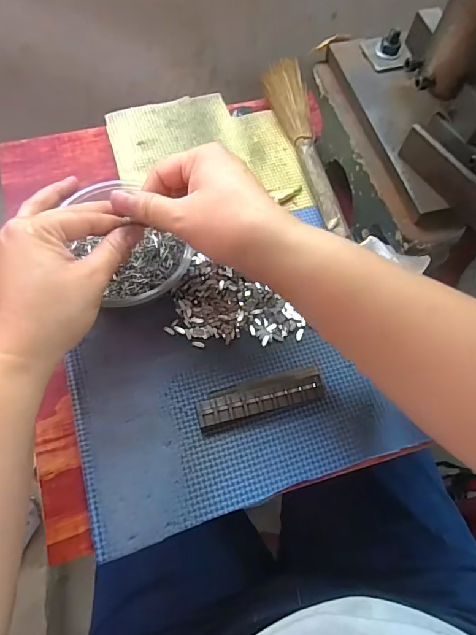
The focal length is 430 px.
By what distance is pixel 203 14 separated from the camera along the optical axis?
0.55m

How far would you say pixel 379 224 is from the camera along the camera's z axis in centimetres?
36.2

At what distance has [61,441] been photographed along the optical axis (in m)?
0.32

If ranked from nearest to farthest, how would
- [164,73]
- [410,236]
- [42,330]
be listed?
[42,330] → [410,236] → [164,73]

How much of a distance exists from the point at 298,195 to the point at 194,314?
0.544ft

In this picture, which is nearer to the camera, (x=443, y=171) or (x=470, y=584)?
(x=443, y=171)

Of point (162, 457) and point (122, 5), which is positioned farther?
point (122, 5)

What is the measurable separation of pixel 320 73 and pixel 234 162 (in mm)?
204

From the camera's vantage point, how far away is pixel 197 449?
314mm

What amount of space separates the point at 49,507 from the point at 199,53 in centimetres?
58.1

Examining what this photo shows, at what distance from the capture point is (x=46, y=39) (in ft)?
1.79

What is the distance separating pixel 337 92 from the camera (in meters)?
0.39

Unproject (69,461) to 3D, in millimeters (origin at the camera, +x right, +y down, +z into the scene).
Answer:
(-128, 109, 317)

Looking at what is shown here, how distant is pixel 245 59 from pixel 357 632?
25.92 inches

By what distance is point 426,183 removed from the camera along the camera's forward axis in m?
0.33

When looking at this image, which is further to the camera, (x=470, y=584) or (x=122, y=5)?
(x=122, y=5)

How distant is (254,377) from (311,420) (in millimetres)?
56

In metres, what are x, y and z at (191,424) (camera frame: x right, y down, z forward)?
(-0.036, 0.082, 0.321)

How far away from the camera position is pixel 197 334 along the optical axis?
349 millimetres

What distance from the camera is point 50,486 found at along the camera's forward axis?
0.31 meters

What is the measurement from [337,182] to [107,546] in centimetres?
37.0

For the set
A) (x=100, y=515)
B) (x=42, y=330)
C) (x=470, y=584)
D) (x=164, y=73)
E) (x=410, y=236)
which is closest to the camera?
(x=42, y=330)

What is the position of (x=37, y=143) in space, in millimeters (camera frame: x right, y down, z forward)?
(-209, -180, 446)
